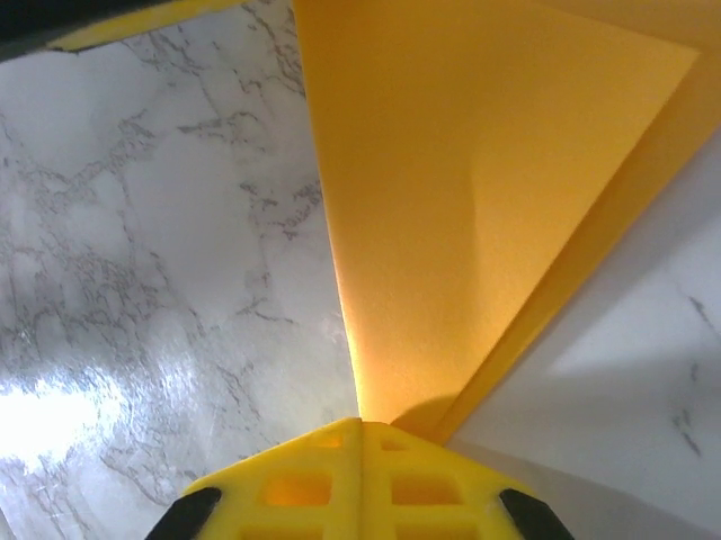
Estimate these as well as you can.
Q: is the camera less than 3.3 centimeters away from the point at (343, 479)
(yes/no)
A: no
